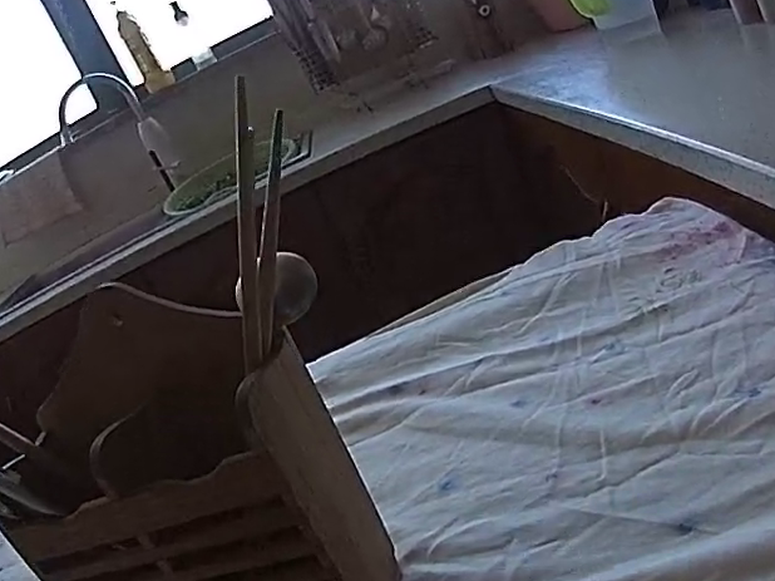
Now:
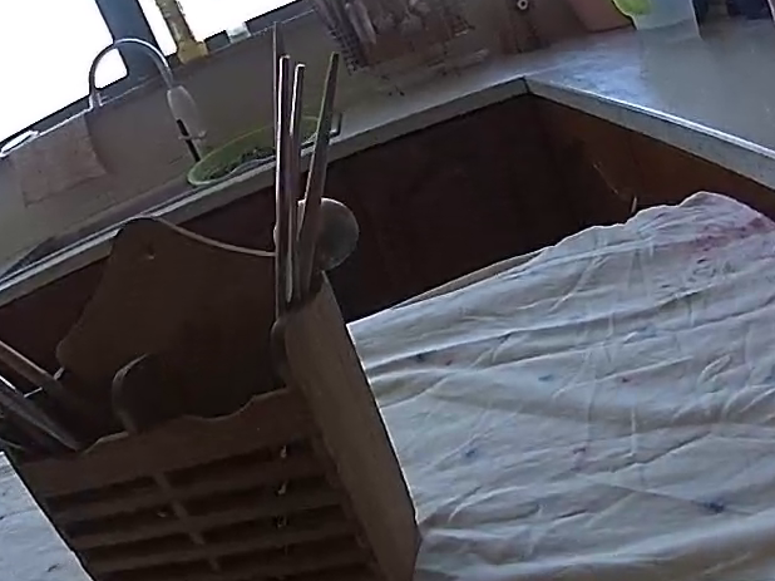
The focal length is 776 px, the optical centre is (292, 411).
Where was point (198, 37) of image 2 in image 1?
[164, 66]
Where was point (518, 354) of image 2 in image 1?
[490, 380]
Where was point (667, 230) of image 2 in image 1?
[634, 240]
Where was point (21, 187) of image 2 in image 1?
[0, 227]
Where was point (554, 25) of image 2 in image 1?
[518, 29]
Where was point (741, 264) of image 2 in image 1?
[707, 272]
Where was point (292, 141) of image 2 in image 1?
[249, 197]
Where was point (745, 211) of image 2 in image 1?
[710, 215]
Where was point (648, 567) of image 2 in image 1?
out of view
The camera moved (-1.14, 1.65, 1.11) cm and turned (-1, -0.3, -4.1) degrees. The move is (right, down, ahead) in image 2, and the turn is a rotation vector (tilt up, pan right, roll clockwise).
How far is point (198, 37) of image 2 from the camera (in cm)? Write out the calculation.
In image 1: (164, 66)
Lens distortion: too large to triangulate
Estimated depth ≈ 174.4 cm
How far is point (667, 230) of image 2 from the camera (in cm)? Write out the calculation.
In image 1: (634, 240)
Lens distortion: too large to triangulate
Estimated depth ≈ 52.7 cm
